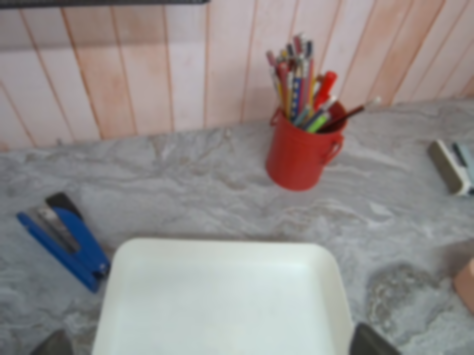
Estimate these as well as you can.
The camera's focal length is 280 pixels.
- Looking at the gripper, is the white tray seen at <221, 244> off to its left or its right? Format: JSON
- {"answer": "right"}
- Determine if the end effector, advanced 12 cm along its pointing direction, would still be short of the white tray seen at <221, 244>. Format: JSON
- {"answer": true}
